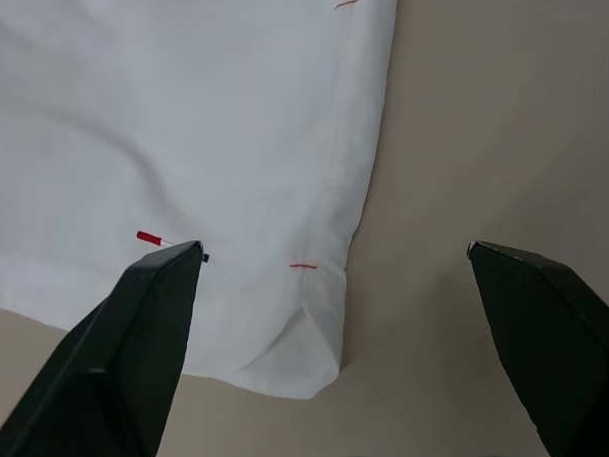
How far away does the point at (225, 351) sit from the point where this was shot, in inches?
5.9 inches

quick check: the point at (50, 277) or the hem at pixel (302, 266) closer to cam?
the hem at pixel (302, 266)

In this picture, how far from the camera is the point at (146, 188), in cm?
18.5 centimeters

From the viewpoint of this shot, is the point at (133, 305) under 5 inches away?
yep

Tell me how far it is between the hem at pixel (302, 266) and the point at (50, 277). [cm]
13.6 centimeters

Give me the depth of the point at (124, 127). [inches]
7.8 inches

